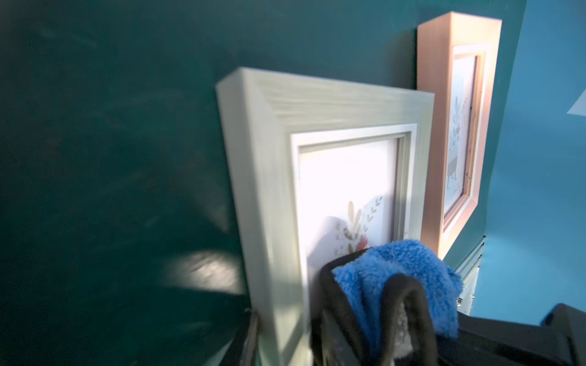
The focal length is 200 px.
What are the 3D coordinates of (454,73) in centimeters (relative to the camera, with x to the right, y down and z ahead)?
(13.0, -8.6, 16.2)

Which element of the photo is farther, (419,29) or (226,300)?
(419,29)

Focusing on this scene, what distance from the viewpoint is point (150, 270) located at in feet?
0.222

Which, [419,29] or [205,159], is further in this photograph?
[419,29]

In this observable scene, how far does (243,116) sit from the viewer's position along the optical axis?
0.066 m

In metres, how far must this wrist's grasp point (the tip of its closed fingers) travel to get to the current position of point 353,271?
0.034

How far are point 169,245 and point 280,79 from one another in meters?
0.066

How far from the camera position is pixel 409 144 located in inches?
4.99

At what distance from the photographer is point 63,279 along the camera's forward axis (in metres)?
0.056

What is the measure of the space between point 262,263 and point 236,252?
14 millimetres

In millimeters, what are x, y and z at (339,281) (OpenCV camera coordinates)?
(24, 42, 99)

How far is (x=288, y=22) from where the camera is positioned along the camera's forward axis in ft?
0.277

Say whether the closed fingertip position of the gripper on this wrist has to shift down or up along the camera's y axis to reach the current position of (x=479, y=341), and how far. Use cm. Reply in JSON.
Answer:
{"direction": "down", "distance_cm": 1.8}

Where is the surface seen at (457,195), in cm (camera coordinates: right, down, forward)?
(19.9, 0.8, 24.3)

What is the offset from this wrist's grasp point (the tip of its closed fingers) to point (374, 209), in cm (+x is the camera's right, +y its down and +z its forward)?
(5.3, -3.8, 3.3)

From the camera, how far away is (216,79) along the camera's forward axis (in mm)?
71

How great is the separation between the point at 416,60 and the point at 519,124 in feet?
1.245

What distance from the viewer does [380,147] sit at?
0.119m

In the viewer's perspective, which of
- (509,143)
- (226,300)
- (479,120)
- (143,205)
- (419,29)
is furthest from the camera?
(509,143)

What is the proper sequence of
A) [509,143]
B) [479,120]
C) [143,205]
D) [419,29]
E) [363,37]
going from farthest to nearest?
[509,143]
[479,120]
[419,29]
[363,37]
[143,205]

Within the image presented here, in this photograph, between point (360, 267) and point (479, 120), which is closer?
point (360, 267)

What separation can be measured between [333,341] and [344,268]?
3.3 centimetres

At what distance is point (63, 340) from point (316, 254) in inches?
3.69

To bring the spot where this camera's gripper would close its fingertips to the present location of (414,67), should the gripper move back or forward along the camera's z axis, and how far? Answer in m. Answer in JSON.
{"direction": "forward", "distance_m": 0.055}

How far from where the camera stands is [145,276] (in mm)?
67

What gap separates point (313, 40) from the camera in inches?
3.67

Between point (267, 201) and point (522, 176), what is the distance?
534 millimetres
